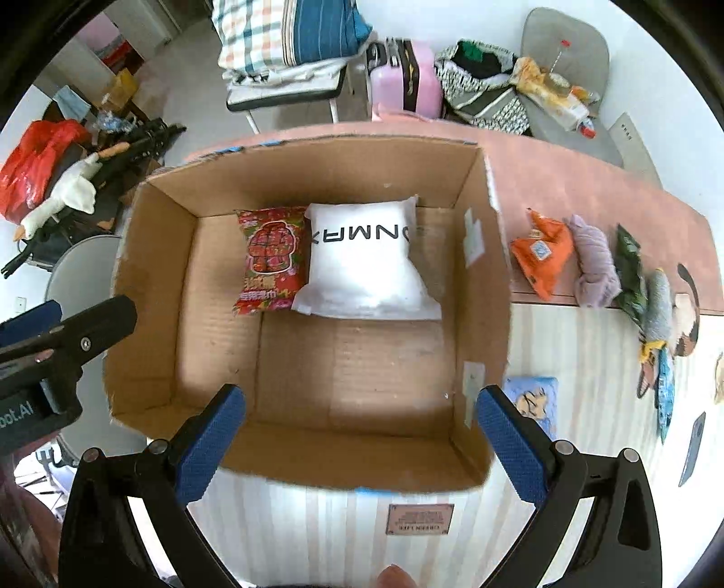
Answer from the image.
Question: Camera distance of the point at column 548, row 393 (inches)? Roughly is fine. Say it as you would aloud.
Answer: nine inches

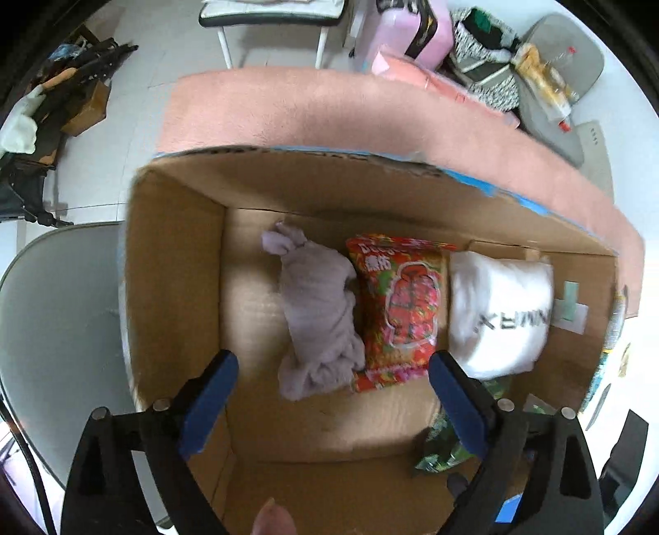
Question: Camera distance of the point at column 442, row 176 (inches)? Roughly is fine. Say it as you would aloud.
Answer: three inches

